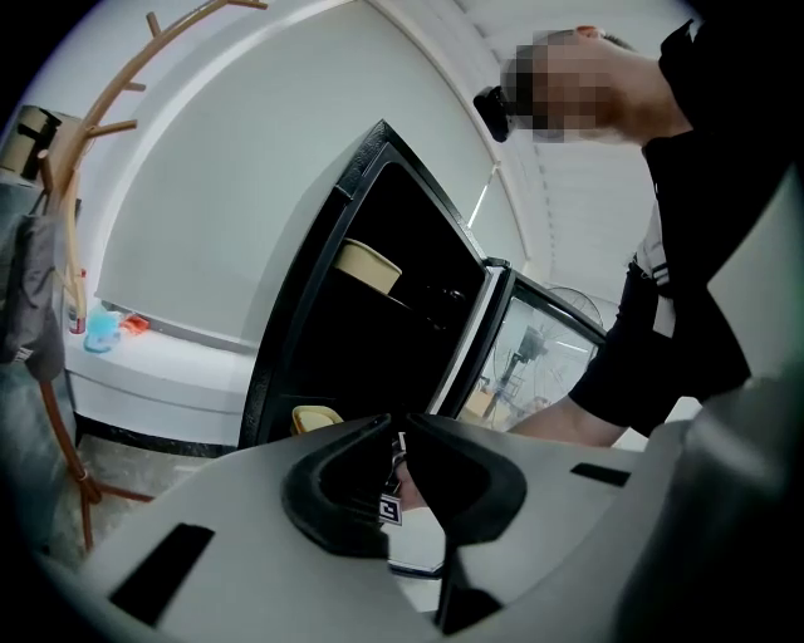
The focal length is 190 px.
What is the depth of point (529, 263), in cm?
254.3
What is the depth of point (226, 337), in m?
0.645
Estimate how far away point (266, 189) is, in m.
0.556
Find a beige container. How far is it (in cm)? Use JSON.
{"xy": [361, 261], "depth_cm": 24.8}
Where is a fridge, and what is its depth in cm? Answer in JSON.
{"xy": [467, 340], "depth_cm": 38.9}
